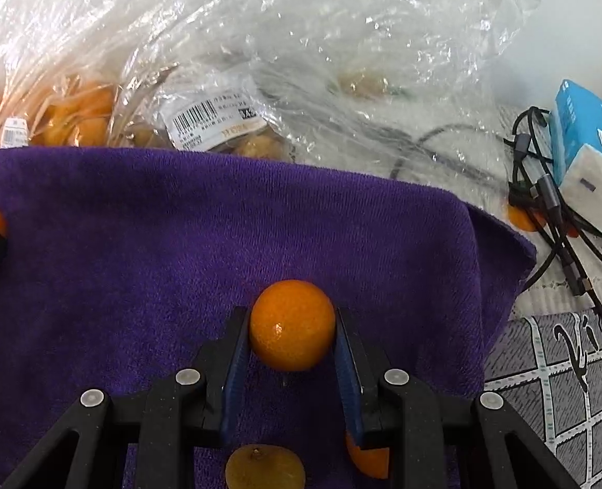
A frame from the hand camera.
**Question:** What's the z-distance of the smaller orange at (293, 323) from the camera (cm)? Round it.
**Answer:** The camera is 10 centimeters from the smaller orange at (293, 323).

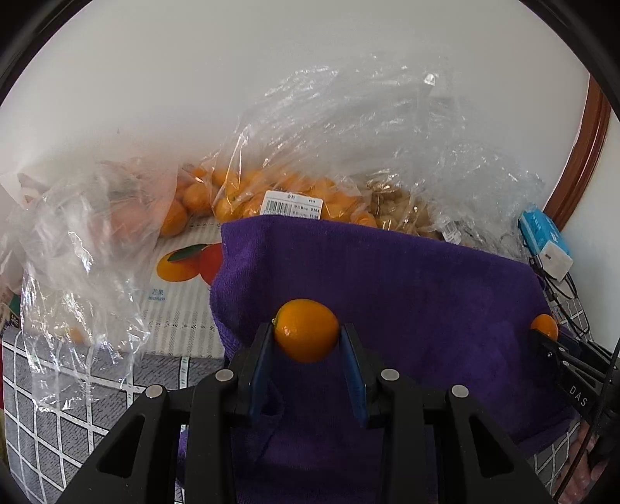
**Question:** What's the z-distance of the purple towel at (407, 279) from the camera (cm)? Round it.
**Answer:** The camera is 20 centimeters from the purple towel at (407, 279).

